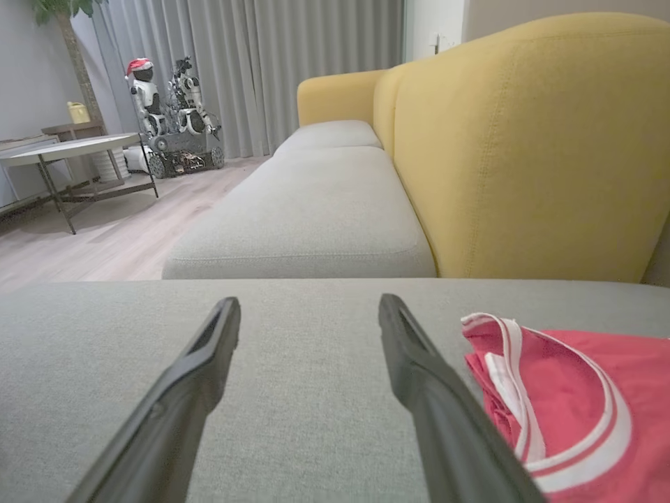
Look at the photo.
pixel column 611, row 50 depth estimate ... 18 inches
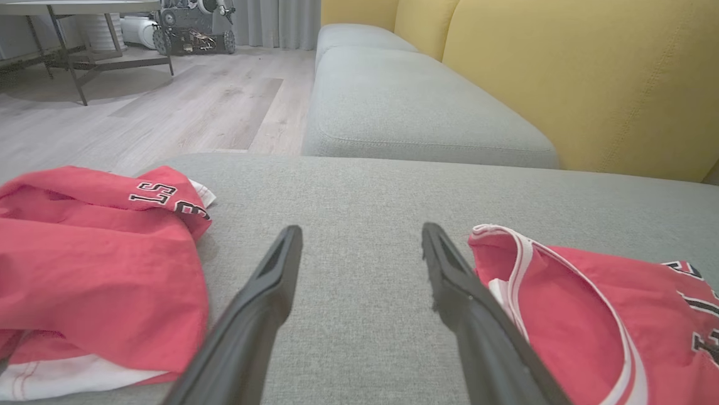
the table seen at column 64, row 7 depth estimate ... 53 inches
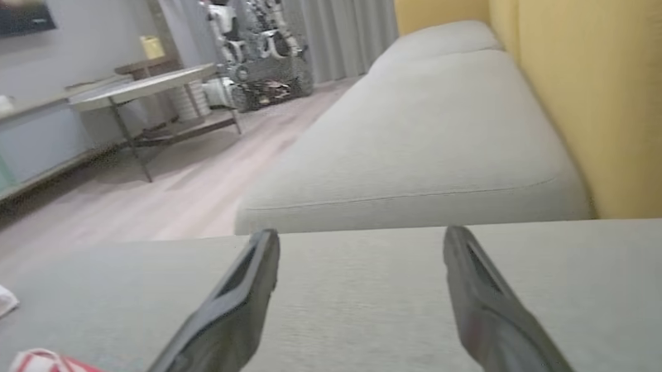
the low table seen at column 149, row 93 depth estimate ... 84 inches
